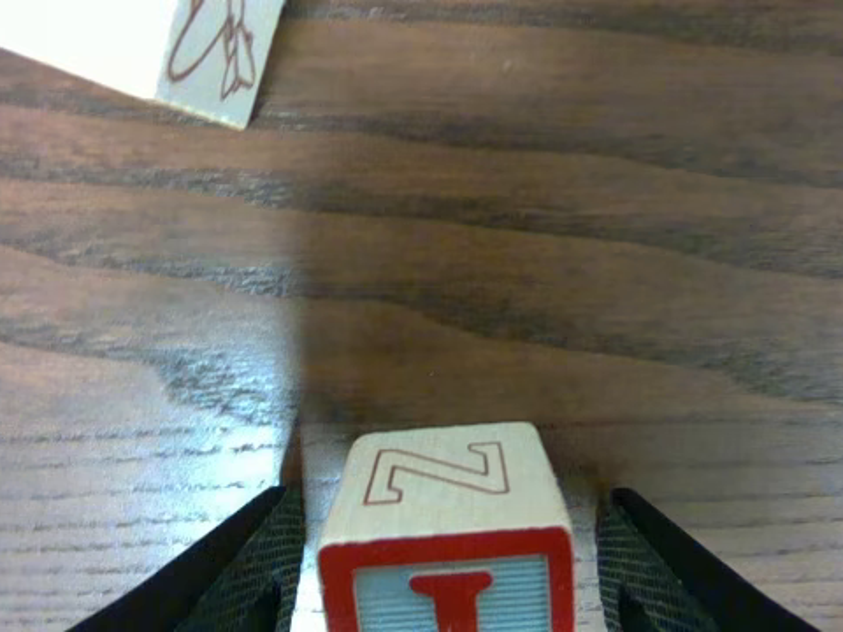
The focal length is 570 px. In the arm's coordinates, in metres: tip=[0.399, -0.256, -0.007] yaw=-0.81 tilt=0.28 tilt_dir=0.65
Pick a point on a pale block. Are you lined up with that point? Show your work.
Pale block: at (143, 43)
Going straight down, the gripper lands at: (439, 513)
Gap right in the picture ≈ -0.030 m
Gap up in the picture ≈ 0.067 m
Picture right, in the arm's axes = (cos(yaw), sin(yaw)) = (cos(-0.81), sin(-0.81)) = (0.689, -0.724)
Picture up, in the arm's axes = (-sin(yaw), cos(yaw)) = (0.724, 0.689)
Move = gap right × picture right + gap up × picture up = -0.030 × (0.689, -0.724) + 0.067 × (0.724, 0.689) = (0.028, 0.068) m
Target = tip + move = (0.399, -0.256) + (0.028, 0.068) = (0.427, -0.188) m
Length of the move = √(0.028² + 0.068²) = 0.074 m
Lined up (within 0.02 m)? 0.074 ≥ 0.02, so no
